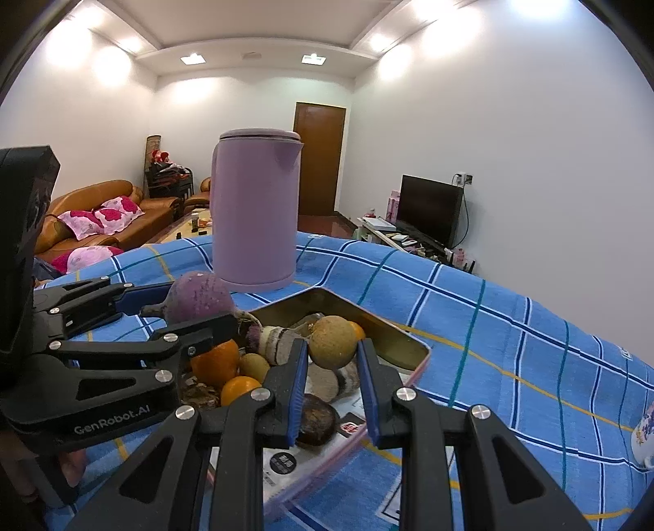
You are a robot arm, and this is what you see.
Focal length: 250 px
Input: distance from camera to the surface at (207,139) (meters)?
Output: About 3.347 m
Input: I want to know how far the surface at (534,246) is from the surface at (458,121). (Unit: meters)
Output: About 1.137 m
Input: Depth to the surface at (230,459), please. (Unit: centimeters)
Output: About 4.9 cm
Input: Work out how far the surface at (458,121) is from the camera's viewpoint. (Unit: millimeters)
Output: About 1460 mm
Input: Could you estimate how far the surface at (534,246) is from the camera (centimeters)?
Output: About 102.4 cm
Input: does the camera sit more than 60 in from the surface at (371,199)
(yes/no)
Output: Yes
